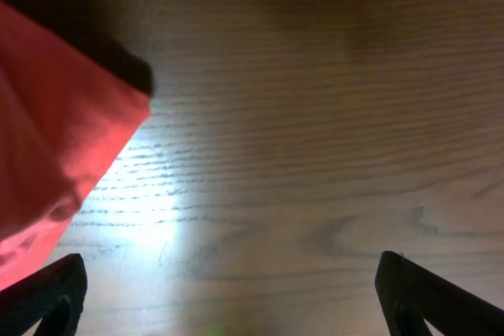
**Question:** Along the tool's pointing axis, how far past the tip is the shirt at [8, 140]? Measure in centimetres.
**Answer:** 5.6 centimetres.

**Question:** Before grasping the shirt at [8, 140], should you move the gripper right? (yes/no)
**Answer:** No.

